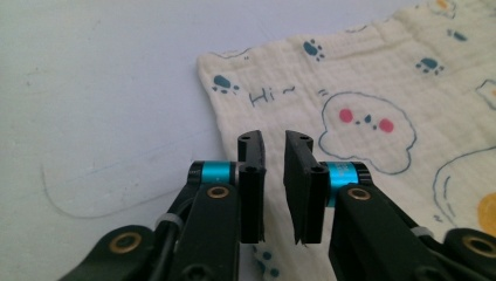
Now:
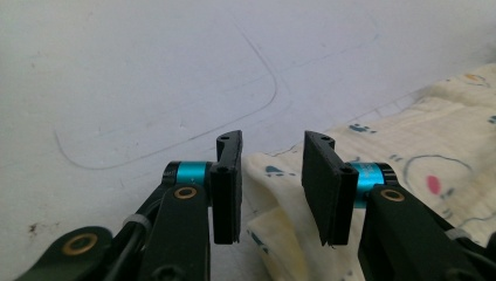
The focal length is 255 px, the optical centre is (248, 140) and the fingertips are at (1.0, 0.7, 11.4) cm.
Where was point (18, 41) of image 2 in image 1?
[16, 56]
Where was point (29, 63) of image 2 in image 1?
[25, 82]
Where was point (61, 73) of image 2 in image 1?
[58, 93]
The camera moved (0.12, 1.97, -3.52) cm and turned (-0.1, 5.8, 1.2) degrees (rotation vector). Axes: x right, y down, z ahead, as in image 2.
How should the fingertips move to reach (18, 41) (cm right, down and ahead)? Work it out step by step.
In image 1: (16, 56)
Lens distortion: small
Without the rotation = (16, 56) rotated by (0.1, -5.8, -1.2) degrees = (-38, 52)
Parallax in x = -38 - 18 = -56 px
Pixels from centre = -38 - 248 = -286 px
Depth = (focal length * move right - pixels from centre * move ahead) / parallax = (255 * 0.12 - (-286) * (-3.52)) / (-56) = (30.6 - 1006.72) / (-56) = -976.12 / (-56) = 17.4 cm
Right of the camera ≈ -15.8 cm
Down from the camera ≈ -6.9 cm
From the fingertips = (right, down, depth) - fingertips = (-15.8, -6.9, 17.4) - (1.0, 0.7, 11.4) = (-16.8, -7.6, 6.0) cm
Between the fingers? no
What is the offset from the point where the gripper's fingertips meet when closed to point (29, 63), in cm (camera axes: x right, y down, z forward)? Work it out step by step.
In image 1: (25, 82)
Lens distortion: small
Without the rotation = (25, 82) rotated by (0.1, -5.8, -1.2) degrees = (-27, 81)
Parallax in x = -27 - 29 = -56 px
Pixels from centre = -27 - 248 = -275 px
Depth = (focal length * move right - pixels from centre * move ahead) / parallax = (255 * 0.12 - (-275) * (-3.52)) / (-56) = (30.6 - 968) / (-56) = -937.4 / (-56) = 16.7 cm
Right of the camera ≈ -14.5 cm
Down from the camera ≈ -5.1 cm
From the fingertips = (right, down, depth) - fingertips = (-14.5, -5.1, 16.7) - (1.0, 0.7, 11.4) = (-15.5, -5.8, 5.3) cm
Between the fingers? no
